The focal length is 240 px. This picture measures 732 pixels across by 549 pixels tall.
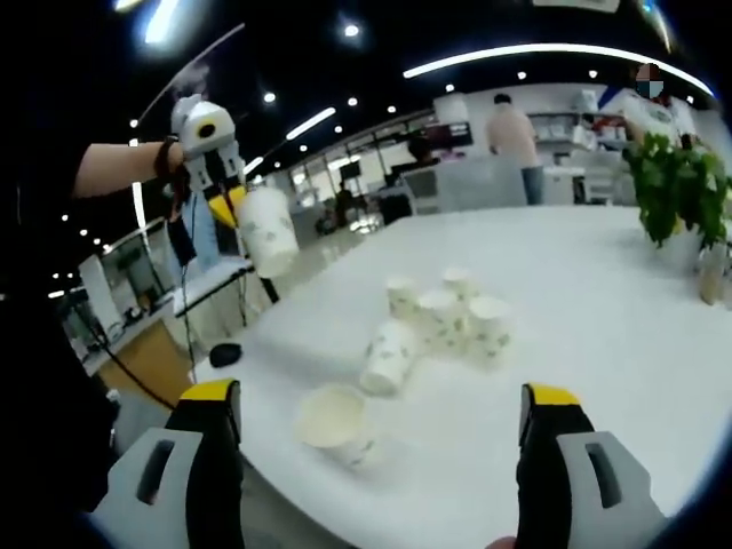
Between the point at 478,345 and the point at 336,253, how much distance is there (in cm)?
387.8

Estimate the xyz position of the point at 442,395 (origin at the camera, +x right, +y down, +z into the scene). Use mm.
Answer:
(77, 142, 265)

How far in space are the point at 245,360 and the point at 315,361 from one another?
0.181 m

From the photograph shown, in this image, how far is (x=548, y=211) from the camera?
796 millimetres

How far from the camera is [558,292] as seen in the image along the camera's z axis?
14.04 inches

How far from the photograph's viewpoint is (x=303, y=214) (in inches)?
199.78

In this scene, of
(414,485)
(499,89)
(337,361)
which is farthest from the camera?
(499,89)

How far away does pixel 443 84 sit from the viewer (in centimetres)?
353.0

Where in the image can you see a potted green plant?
(681, 188)

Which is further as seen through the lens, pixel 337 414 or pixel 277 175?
pixel 277 175

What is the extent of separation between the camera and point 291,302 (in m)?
0.660

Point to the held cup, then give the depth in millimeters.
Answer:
(269, 231), 222 millimeters

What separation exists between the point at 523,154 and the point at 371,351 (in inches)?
90.72

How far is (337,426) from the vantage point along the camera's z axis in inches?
6.81

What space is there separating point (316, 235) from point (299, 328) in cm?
497.4

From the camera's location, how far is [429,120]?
4.533m

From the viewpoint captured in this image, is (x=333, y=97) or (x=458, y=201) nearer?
(x=458, y=201)

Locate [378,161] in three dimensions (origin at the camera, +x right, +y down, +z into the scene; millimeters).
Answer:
(-17, -2692, 5131)

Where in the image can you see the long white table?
[594, 344]

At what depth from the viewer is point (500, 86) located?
125.08 inches
